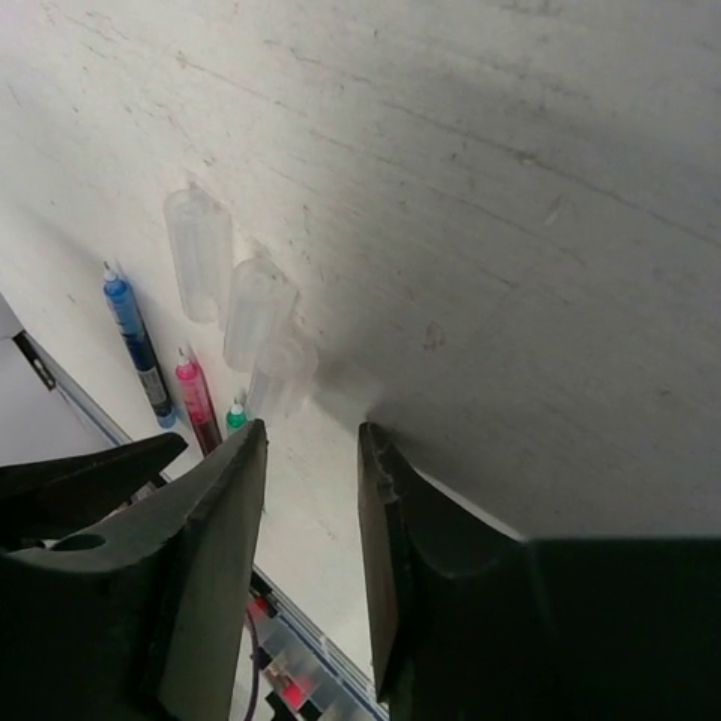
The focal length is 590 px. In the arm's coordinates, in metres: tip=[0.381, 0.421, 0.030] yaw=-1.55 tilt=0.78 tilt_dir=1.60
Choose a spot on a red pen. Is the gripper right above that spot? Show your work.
Red pen: at (191, 379)
Spot straight below the gripper: (342, 409)
Gap right in the image ≈ -0.075 m
Gap up in the image ≈ -0.049 m (measured parallel to the ground, though from here the point appears above the landing spot)
Image right, in the arm's axes = (cos(yaw), sin(yaw)) = (cos(-1.55), sin(-1.55)) = (0.021, -1.000)
Image up, in the arm's axes = (-sin(yaw), cos(yaw)) = (1.000, 0.021)
Move = gap right × image right + gap up × image up = -0.075 × (0.021, -1.000) + (-0.049) × (1.000, 0.021) = (-0.051, 0.074) m
New position = tip + move = (0.381, 0.421) + (-0.051, 0.074) = (0.330, 0.495) m
Distance to move = √((-0.051)² + 0.074²) = 0.090 m
Lined up (within 0.02 m)? 0.090 ≥ 0.02, so no
